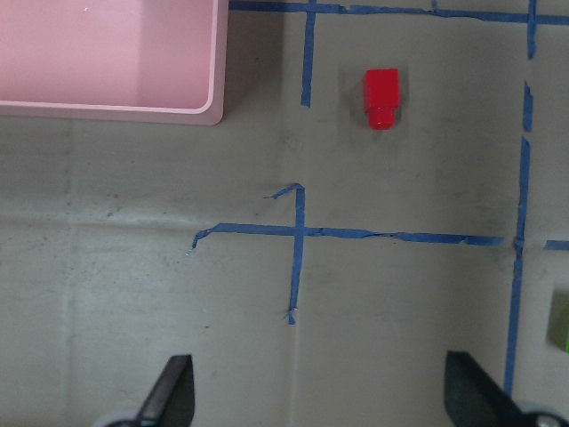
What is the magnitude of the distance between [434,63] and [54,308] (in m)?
0.493

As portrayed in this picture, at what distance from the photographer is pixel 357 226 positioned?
44.7 cm

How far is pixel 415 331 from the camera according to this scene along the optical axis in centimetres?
44.9

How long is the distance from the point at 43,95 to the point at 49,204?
0.118 m

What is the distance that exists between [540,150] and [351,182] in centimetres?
20.7

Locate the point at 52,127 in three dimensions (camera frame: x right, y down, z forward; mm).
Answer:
(-259, -91, 447)

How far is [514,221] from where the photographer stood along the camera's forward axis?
445 millimetres

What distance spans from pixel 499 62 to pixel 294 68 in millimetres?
220

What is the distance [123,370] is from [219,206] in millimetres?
210

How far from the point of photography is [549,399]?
1.473 ft

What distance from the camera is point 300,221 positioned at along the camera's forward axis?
44.7 cm

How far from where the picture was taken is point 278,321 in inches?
17.71

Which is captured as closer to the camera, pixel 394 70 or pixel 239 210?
pixel 394 70

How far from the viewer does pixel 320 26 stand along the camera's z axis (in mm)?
442

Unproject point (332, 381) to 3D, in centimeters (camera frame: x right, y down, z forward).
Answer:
(4.7, 18.7, 45.1)

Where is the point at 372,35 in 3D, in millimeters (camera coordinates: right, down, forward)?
(89, -189, 441)

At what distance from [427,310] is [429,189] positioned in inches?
5.19

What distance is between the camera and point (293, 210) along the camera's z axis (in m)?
0.447

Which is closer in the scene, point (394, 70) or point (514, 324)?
point (394, 70)

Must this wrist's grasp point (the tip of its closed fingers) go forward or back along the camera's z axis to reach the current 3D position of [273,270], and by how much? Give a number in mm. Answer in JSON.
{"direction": "forward", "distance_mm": 289}

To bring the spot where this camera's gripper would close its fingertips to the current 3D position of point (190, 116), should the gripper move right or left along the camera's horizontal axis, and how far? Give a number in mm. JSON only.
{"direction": "left", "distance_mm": 98}

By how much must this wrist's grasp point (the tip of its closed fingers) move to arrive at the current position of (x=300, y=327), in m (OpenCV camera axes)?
(0.000, 0.068, 0.290)

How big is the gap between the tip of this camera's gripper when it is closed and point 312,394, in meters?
0.325

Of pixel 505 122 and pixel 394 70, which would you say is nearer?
pixel 394 70

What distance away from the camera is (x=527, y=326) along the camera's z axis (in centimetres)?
44.7
